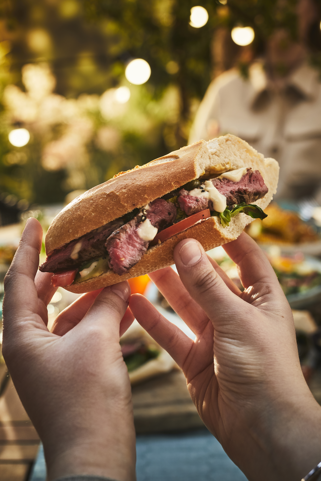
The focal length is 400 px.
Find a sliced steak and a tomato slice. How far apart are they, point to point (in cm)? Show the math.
Sliced steak: pixel (229, 190), depth ≈ 29.3 cm
Tomato slice: pixel (180, 226), depth ≈ 28.1 cm
Difference across the image ≈ 4.5 cm
Depth difference = 29.3 - 28.1 = 1.2 cm
Distance = √(difference across the image² + depth difference²) = √(4.5² + 1.2²) = 4.7 cm
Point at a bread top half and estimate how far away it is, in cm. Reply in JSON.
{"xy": [157, 186], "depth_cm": 27.3}
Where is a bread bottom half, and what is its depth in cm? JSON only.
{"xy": [166, 250], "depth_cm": 28.5}
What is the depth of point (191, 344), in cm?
30.6
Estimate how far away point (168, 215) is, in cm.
28.6
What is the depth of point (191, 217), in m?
0.279
